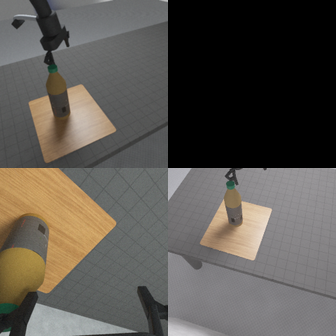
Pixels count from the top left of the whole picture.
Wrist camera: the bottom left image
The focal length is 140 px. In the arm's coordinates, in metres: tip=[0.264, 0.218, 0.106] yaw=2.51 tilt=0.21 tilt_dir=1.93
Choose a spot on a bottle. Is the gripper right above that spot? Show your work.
Bottle: pixel (19, 264)
Spot straight below the gripper: (72, 219)
Gap right in the image ~ -0.073 m
Gap up in the image ~ 0.017 m, ignoring height (the point only appears below the landing spot because of the viewpoint)
Image right, in the arm's axes = (cos(yaw), sin(yaw)) = (cos(2.51), sin(2.51)) = (-0.807, 0.590)
Image up, in the arm's axes = (-sin(yaw), cos(yaw)) = (-0.590, -0.807)
Move = gap right * image right + gap up * image up = -0.073 * (-0.807, 0.590) + 0.017 * (-0.590, -0.807) = (0.049, -0.057) m
Goal = tip + move = (0.264, 0.218) + (0.049, -0.057) = (0.313, 0.161) m
Distance to move = sqrt(0.049**2 + (-0.057)**2) = 0.075 m
Lined up (within 0.02 m)? 0.075 >= 0.02, so no
